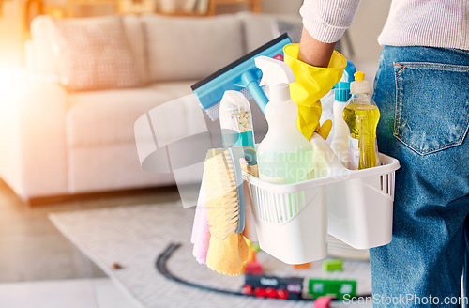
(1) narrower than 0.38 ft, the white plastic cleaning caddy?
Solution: no
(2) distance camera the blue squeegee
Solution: 5.7 ft.
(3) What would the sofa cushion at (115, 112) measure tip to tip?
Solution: Best guess, 2.4 ft.
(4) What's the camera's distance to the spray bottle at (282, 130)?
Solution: Around 5.1 ft.
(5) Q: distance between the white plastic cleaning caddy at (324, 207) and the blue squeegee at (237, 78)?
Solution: Around 1.1 ft, point to point.
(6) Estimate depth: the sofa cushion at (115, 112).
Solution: Roughly 15.1 ft from the viewpoint.
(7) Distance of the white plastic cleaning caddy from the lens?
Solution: Its depth is about 5.3 ft.
